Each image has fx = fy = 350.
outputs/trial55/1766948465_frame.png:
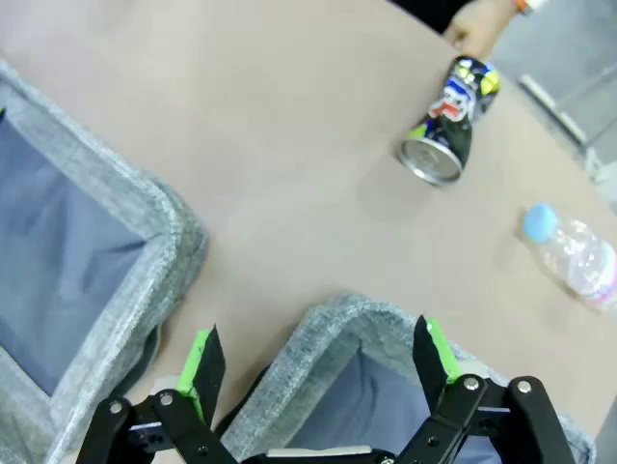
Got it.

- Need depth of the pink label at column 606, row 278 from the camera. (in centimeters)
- The camera is 23.5 cm from the pink label at column 606, row 278.
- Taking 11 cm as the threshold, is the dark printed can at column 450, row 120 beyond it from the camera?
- yep
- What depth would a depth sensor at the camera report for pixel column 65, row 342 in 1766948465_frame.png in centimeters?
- Roughly 21.6 cm from the viewpoint.
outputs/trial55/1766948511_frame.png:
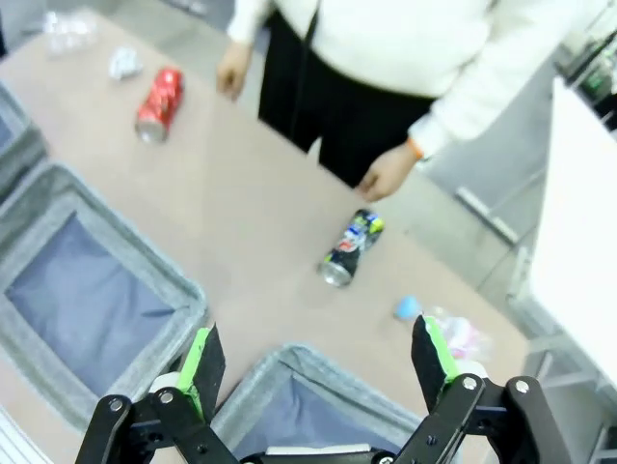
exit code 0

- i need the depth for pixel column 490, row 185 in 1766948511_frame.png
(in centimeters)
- 168.7 cm, roughly.
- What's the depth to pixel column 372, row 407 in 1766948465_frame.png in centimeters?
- 23.6 cm.
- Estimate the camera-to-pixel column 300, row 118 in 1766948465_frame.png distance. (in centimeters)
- Roughly 26.7 cm.
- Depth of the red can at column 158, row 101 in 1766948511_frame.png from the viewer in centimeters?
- Roughly 48.9 cm from the viewpoint.
